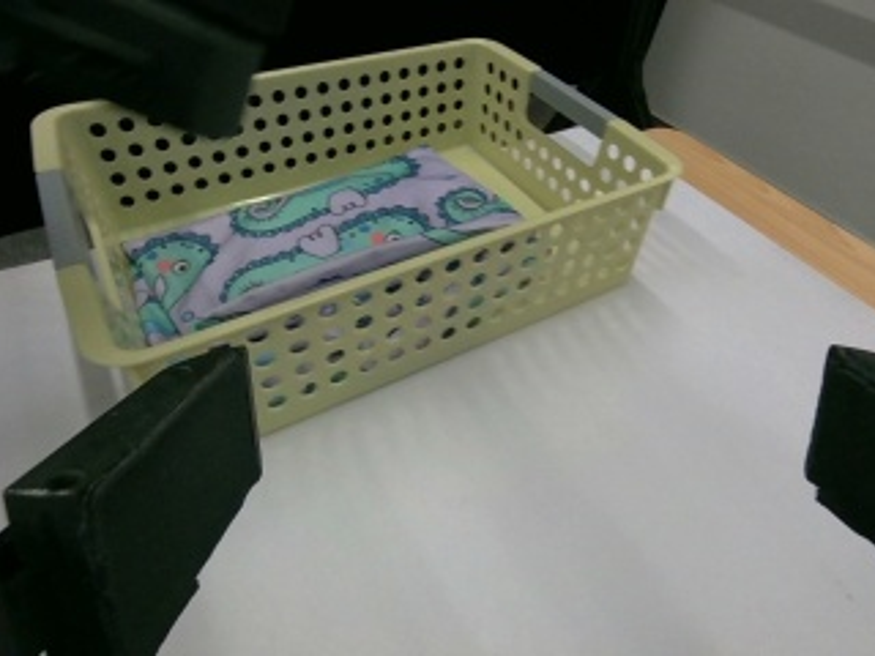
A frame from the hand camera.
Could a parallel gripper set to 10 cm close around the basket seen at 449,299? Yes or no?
no
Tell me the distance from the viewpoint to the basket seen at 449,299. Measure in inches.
~11.2 in
